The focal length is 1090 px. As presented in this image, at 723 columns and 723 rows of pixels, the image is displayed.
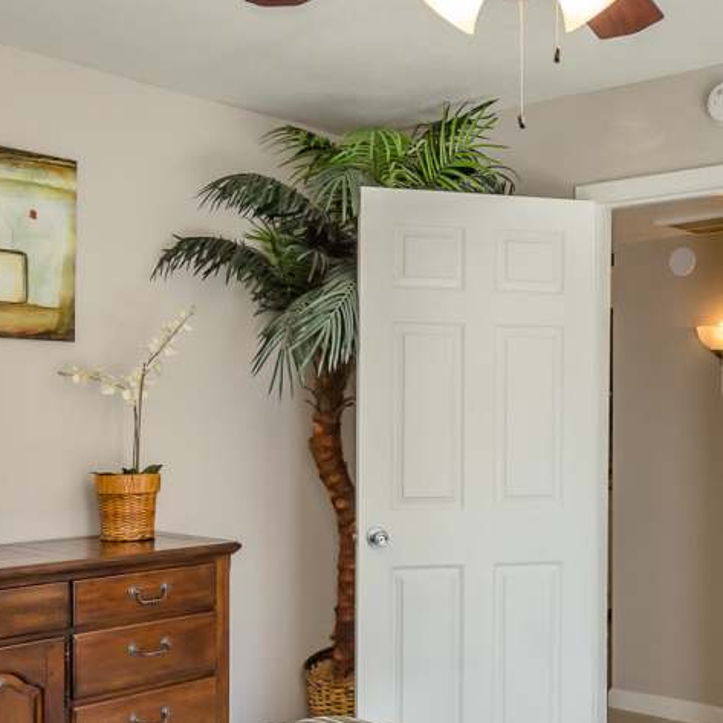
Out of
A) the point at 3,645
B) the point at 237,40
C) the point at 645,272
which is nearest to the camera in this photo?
the point at 3,645

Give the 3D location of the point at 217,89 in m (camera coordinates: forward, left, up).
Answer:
(3.96, 0.51, 0.97)

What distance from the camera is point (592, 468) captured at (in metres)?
3.78

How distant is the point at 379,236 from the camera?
3.67 meters

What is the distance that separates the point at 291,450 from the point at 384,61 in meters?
1.55

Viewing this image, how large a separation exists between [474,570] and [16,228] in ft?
6.09

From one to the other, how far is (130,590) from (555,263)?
179 cm

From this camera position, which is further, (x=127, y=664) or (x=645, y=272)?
(x=645, y=272)

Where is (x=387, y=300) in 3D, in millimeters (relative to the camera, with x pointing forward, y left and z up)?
(3664, -90, 203)

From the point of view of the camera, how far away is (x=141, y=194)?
389cm

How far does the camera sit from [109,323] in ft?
12.4

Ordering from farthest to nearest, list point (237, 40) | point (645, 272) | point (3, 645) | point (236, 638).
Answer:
point (645, 272) > point (236, 638) > point (237, 40) > point (3, 645)

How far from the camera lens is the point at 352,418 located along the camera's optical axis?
4.50 m

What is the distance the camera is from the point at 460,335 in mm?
3709

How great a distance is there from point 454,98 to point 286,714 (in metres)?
2.43

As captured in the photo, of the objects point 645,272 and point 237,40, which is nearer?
point 237,40

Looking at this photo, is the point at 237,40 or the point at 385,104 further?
the point at 385,104

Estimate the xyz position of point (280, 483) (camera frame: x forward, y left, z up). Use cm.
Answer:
(427, 31, -48)

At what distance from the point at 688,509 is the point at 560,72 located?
227 cm

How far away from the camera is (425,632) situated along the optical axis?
11.8ft

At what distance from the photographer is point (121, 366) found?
381cm

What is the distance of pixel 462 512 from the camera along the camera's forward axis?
144 inches

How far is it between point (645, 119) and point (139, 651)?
94.4 inches
